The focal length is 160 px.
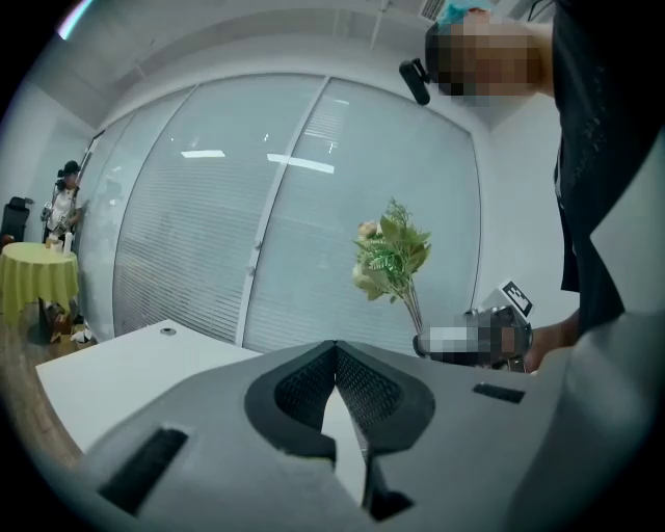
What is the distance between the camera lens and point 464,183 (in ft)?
2.221

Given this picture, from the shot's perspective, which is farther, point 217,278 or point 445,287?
point 445,287

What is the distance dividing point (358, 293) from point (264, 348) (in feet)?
1.476

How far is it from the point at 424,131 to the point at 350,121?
1.460ft

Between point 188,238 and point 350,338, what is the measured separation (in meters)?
0.825

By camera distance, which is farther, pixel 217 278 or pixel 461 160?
pixel 461 160

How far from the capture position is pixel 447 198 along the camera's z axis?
658 mm

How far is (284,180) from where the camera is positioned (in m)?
0.595

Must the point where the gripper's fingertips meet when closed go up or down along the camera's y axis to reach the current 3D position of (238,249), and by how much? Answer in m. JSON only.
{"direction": "up", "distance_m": 0.112}

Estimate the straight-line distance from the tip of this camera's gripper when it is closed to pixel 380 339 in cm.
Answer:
59.5

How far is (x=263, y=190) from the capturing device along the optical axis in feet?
1.913

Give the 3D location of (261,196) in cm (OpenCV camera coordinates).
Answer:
(-29.4, -27.9, 58.2)

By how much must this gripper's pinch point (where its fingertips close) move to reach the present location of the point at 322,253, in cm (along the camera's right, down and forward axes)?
(-4.8, -9.8, 49.0)

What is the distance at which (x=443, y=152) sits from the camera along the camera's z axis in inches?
26.51

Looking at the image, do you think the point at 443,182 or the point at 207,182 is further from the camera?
the point at 443,182

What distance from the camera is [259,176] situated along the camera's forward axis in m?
0.584

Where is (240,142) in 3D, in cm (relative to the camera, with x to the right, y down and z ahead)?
(-44.8, -59.1, 57.9)

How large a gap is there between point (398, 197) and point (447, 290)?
0.486 m

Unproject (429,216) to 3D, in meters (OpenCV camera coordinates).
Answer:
(0.447, -0.223, 0.644)

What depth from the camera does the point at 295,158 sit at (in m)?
0.603

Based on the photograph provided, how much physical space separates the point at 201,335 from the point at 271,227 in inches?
21.13

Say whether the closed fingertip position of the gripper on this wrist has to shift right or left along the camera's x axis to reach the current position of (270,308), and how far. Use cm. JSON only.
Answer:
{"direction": "left", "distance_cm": 25.1}

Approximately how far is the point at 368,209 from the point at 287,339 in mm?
624

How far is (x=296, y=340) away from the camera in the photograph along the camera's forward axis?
583 mm

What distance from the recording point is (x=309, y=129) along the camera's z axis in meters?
0.615
